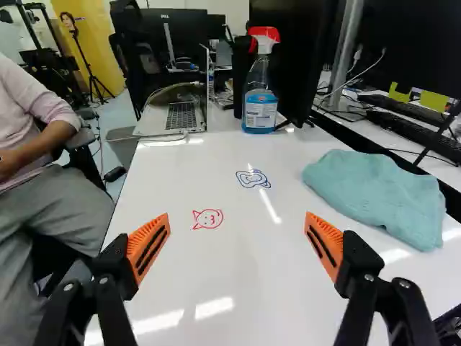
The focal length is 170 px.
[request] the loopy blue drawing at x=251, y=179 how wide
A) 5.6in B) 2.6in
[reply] B
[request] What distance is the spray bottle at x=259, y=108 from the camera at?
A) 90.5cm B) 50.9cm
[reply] B
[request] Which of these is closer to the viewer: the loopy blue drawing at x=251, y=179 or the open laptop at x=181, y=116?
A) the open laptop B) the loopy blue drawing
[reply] B
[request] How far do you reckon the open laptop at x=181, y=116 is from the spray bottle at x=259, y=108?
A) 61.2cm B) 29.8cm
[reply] B
